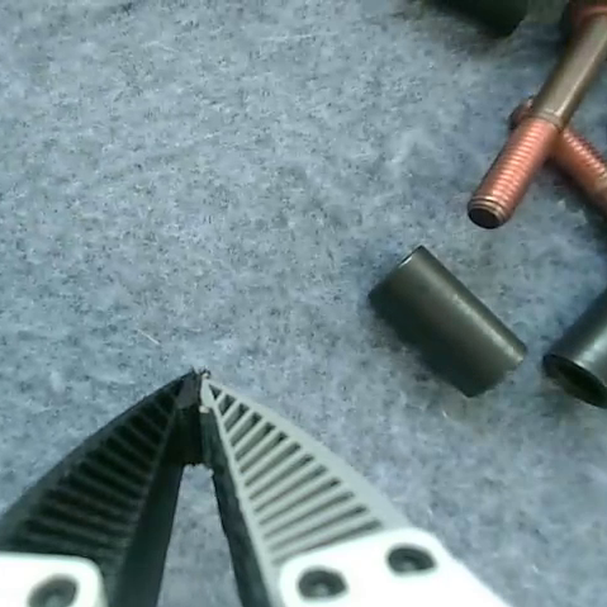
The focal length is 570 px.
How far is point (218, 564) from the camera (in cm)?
13.6
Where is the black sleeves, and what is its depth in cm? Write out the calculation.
Position in the image: (445, 319)
Edge pixels: (392, 270), (502, 377)
Size in the image = √((502 − 392)² + (377 − 270)²) = 153 px
Physical size ≈ 3.3 cm
Depth = focal length × physical size ÷ size in the image = 570 × 3.3 ÷ 153 = 12.3 cm
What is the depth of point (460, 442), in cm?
13.6
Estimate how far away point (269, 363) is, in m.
0.143
